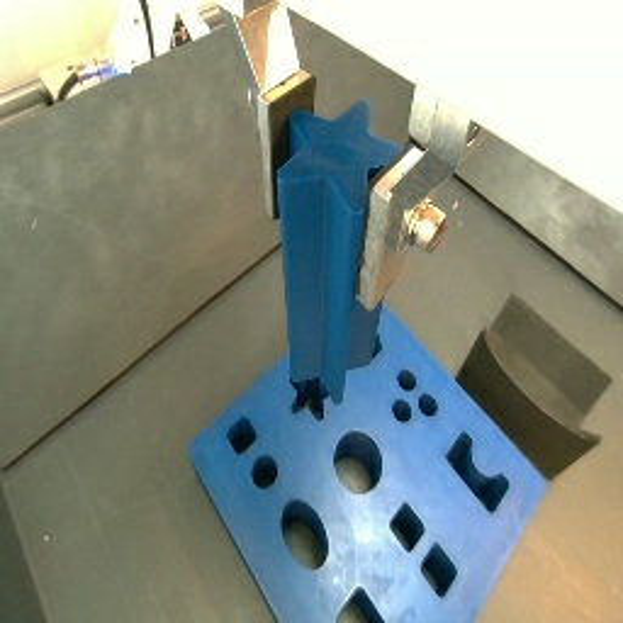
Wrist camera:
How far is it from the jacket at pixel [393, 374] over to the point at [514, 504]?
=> I don't see any jacket in this image.
The point at [234, 232]: how much farther than the point at [410, 573]?
=> I'd say 17.8 cm.
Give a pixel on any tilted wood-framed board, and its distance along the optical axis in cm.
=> I can't see the tilted wood-framed board here.
